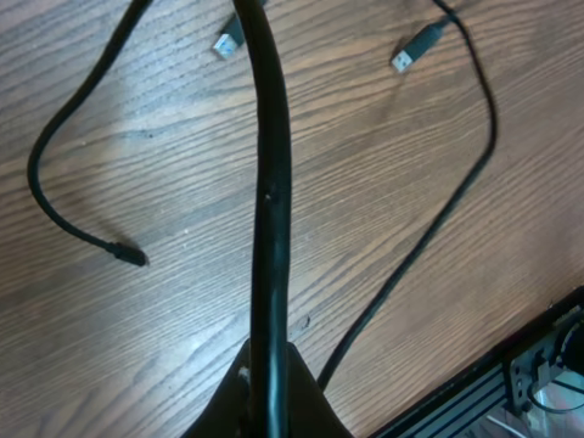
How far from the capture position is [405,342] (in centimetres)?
40.2

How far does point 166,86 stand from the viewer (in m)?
0.253

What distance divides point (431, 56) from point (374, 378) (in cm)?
30.4

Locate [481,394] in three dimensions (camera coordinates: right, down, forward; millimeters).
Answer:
(215, 200, 455)

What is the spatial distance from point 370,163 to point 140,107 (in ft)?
0.609

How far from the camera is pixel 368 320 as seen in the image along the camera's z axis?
0.375 m

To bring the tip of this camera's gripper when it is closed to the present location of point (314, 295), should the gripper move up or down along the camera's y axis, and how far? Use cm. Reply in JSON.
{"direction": "down", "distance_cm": 3.1}

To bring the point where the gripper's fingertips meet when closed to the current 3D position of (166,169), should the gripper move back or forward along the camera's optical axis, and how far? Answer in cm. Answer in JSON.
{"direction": "forward", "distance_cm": 17.0}

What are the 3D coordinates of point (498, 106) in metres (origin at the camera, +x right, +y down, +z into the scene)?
(0.196, -0.107, 0.382)

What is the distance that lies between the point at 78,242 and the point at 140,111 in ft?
0.311

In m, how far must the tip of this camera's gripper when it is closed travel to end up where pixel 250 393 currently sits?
0.033

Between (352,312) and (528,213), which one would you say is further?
(528,213)

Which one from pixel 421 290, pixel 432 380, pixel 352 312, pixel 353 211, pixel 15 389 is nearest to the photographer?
pixel 15 389

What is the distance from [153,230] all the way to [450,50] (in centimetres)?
28.7

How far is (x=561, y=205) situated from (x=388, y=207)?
0.795 ft

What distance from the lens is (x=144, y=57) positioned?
0.801ft

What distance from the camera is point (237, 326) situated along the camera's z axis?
0.317 m

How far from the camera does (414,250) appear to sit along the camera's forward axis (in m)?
0.379

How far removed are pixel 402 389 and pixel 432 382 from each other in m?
0.042

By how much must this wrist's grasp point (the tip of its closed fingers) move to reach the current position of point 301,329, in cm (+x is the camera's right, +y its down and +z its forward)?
(1.3, 6.2, 24.9)

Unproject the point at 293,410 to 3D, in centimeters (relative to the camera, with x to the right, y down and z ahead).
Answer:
(0.0, 3.0, 6.1)

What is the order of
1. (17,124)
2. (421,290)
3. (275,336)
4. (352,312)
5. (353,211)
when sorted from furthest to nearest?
(421,290), (352,312), (353,211), (17,124), (275,336)

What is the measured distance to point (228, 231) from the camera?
29.5 centimetres

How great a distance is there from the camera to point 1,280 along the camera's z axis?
237mm

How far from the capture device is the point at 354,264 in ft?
1.158

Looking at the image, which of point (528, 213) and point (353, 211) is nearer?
point (353, 211)

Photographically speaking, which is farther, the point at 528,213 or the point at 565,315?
the point at 565,315
